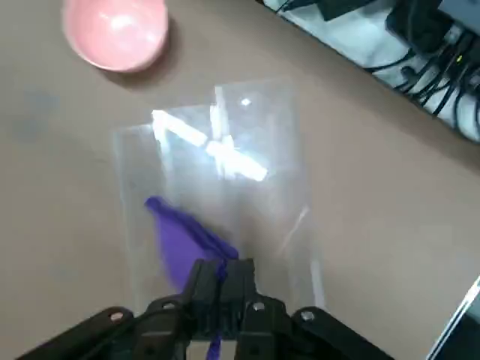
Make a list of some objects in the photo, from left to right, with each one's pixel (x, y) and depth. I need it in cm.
1. pink bowl: [112, 35]; 42.5 cm
2. clear plastic bag: [234, 163]; 42.7 cm

